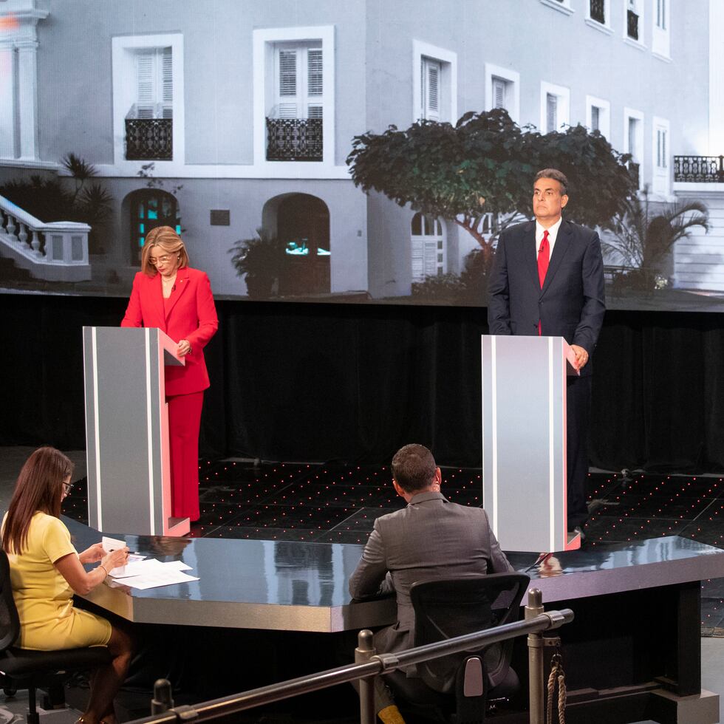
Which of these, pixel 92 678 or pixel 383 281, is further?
pixel 383 281

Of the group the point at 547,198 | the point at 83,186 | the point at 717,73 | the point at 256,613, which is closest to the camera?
the point at 256,613

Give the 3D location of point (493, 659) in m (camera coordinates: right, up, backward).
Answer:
(0.36, -0.81, -6.51)

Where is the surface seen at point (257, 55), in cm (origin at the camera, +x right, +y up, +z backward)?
(-64, 189, -1472)

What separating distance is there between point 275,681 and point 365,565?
971 mm

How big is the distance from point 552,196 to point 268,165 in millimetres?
5592

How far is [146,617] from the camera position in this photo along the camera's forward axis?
281 inches

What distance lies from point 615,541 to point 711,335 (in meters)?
2.95

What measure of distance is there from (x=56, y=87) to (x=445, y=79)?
3067 millimetres

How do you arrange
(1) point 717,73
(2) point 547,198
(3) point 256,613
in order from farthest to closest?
(1) point 717,73, (2) point 547,198, (3) point 256,613

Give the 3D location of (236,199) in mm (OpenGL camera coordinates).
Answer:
(-780, 1014, -14879)

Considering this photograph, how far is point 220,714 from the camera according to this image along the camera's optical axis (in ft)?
14.9

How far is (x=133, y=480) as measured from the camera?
1012 centimetres

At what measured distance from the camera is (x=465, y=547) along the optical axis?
654 centimetres

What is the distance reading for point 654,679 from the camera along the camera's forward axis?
799cm

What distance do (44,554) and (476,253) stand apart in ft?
23.6

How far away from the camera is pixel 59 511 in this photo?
7.24 m

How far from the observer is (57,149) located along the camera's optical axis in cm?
1570

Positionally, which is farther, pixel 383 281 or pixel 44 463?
pixel 383 281

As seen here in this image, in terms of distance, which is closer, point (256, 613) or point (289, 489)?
point (256, 613)

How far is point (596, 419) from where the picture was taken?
14.7 m

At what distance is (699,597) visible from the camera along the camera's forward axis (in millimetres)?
7820

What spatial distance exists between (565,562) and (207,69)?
7815 millimetres
